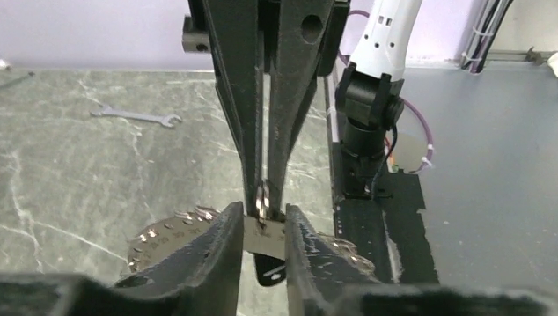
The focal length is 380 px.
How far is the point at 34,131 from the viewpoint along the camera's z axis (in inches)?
25.60

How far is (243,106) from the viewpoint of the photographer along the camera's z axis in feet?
0.479

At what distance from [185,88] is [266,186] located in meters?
0.624

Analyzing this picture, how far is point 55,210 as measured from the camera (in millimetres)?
528

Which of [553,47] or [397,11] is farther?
[553,47]

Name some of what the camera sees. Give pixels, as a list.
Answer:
- keyring [167, 230]

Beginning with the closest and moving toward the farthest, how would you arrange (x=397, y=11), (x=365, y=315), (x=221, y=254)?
1. (x=365, y=315)
2. (x=221, y=254)
3. (x=397, y=11)

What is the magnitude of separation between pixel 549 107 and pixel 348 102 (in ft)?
1.437

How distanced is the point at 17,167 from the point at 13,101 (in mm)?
197

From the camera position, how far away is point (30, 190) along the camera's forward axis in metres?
0.555

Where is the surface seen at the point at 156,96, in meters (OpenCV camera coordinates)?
(-0.232, -0.116, 0.720)

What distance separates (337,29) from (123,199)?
0.462 meters

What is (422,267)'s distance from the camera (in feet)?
1.495

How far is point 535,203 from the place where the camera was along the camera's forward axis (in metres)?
0.527

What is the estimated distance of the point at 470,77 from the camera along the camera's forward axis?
75.3 centimetres

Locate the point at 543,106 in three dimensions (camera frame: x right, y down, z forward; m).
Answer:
(0.482, -0.093, 0.686)

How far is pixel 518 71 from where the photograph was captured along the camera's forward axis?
2.524 ft

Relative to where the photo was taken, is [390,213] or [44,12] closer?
[390,213]
